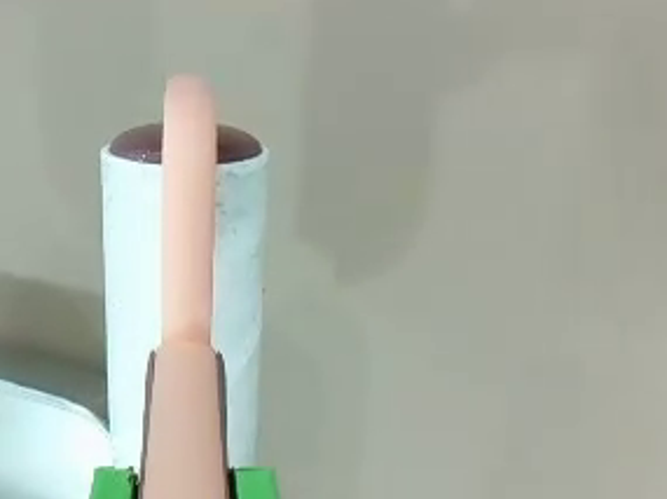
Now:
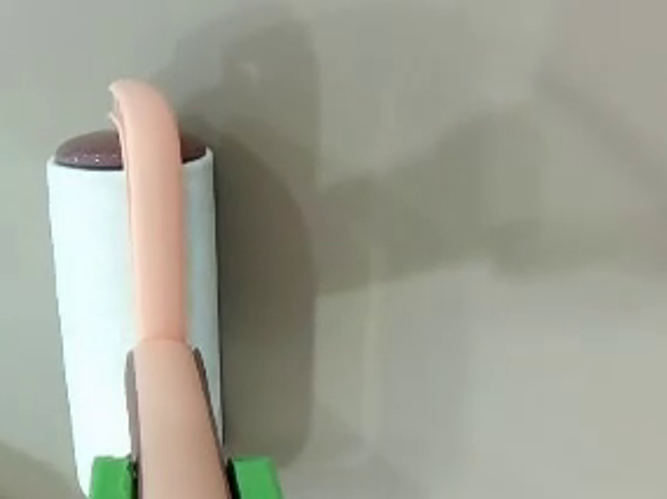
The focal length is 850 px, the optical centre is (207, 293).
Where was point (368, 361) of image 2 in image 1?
[500, 184]
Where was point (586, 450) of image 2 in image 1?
[641, 237]
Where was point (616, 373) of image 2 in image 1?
[662, 187]
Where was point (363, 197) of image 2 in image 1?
[511, 74]
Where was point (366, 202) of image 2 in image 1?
[513, 77]
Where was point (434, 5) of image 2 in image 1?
out of view
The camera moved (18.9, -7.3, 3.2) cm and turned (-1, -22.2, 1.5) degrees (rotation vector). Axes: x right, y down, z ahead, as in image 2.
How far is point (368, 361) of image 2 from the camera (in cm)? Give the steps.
In image 1: (500, 184)
Lens distortion: too large to triangulate
Depth ≈ 22.7 cm
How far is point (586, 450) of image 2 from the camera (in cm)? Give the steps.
In image 1: (641, 237)
Lens distortion: too large to triangulate
Depth ≈ 19.4 cm
